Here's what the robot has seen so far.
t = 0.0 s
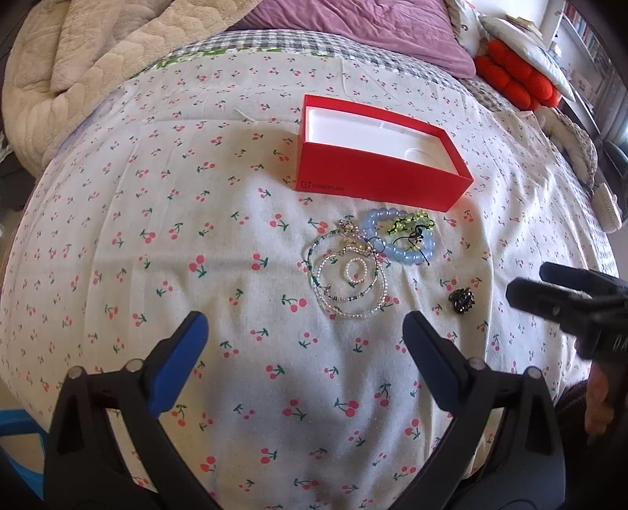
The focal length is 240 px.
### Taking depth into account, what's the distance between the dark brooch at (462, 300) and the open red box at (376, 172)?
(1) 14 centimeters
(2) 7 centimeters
1

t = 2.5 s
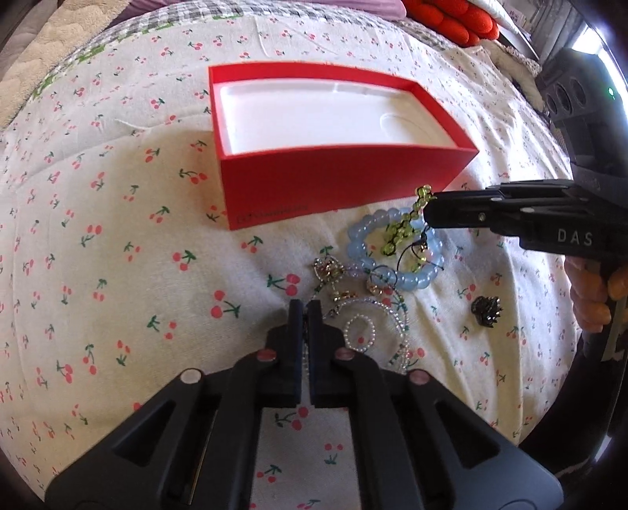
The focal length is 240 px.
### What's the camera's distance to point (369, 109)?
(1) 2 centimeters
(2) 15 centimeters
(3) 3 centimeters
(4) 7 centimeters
2

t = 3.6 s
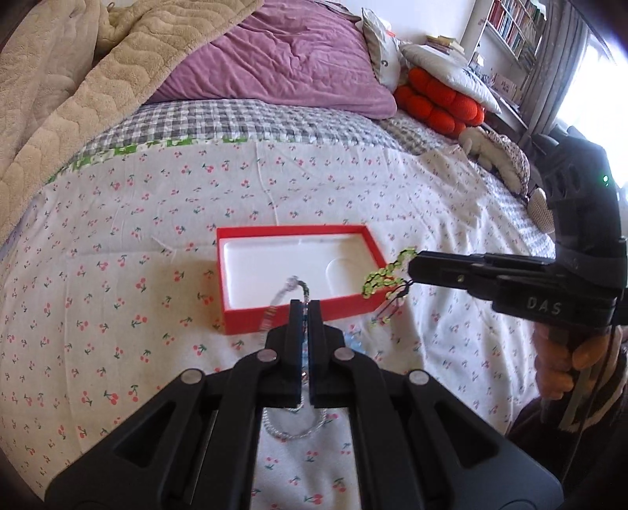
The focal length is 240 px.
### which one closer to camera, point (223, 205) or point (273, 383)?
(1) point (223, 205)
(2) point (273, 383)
2

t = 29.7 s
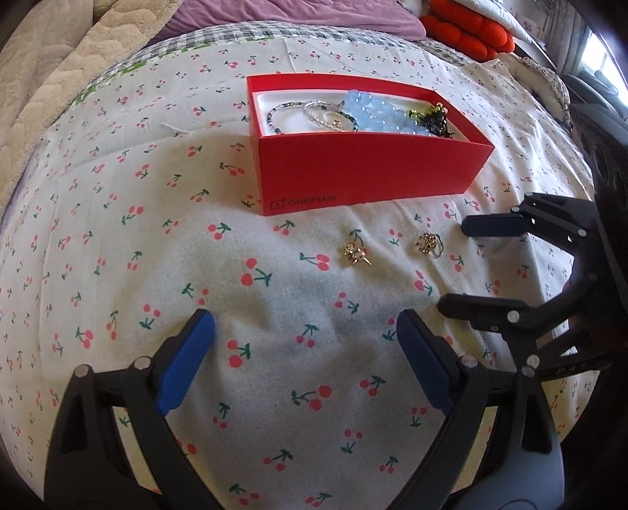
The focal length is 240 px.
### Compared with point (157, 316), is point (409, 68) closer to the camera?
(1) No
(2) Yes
1

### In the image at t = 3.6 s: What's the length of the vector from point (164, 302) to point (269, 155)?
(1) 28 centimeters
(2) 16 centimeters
1

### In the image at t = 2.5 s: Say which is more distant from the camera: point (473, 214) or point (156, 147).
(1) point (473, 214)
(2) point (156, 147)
2

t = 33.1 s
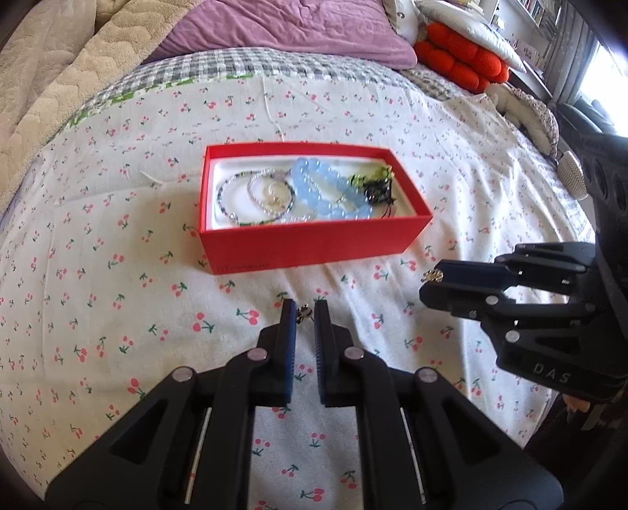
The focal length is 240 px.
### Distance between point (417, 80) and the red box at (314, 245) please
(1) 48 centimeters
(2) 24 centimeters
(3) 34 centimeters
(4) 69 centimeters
4

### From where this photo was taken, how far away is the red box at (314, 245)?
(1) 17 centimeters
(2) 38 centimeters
1

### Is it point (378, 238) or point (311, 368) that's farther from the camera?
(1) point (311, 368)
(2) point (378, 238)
2

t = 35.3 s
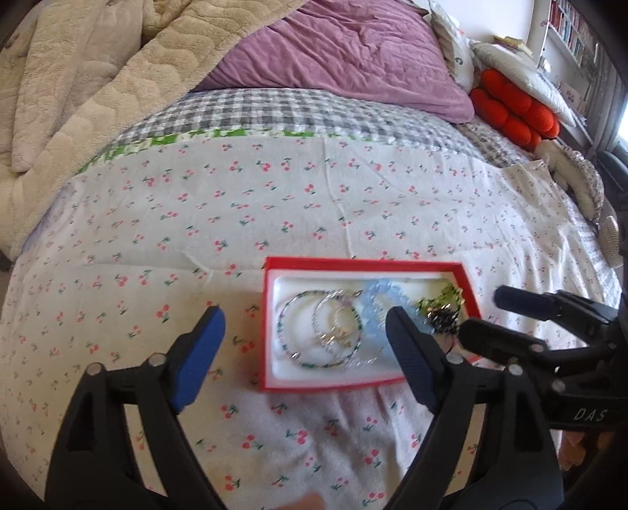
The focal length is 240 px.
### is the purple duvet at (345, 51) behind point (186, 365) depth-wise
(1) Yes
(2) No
1

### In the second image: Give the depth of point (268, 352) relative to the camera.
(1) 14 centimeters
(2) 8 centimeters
2

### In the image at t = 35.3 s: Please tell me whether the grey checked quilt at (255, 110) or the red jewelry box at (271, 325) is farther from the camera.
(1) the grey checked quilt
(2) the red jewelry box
1

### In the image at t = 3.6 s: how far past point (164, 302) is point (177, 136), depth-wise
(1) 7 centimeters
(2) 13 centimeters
2

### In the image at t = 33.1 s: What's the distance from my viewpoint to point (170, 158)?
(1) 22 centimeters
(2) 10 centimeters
1

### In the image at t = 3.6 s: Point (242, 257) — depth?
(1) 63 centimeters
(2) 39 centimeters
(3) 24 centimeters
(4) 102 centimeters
3

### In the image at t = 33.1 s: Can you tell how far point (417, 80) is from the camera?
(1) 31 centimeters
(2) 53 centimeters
2

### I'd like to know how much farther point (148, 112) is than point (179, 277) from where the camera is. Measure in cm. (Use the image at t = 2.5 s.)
4 centimeters.

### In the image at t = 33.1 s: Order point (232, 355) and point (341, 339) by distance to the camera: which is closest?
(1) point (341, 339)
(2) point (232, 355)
1

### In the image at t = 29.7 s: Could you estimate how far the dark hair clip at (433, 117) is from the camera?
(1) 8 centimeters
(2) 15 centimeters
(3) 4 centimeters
2

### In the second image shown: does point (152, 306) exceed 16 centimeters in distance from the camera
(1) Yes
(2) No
2

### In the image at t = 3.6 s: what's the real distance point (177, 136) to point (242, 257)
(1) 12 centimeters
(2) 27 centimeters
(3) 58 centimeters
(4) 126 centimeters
2

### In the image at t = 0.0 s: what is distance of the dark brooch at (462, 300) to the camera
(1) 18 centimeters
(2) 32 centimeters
1

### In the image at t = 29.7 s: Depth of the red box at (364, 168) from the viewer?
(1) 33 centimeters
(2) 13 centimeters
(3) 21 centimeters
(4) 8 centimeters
2

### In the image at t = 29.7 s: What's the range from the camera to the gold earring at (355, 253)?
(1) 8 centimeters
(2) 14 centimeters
2

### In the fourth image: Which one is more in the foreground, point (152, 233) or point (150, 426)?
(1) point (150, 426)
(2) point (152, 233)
1

